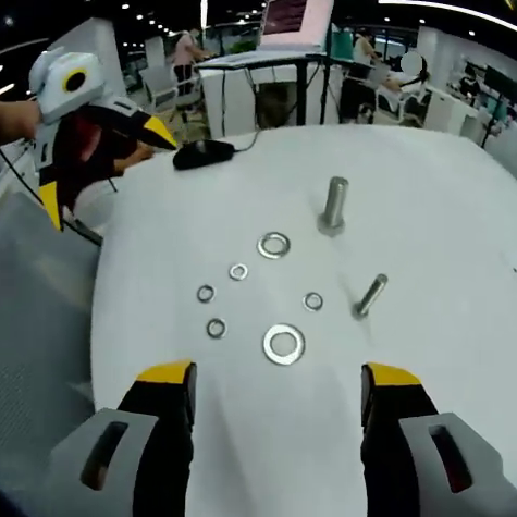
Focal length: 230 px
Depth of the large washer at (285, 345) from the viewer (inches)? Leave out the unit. 7.2
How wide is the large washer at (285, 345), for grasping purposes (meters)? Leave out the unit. 0.034
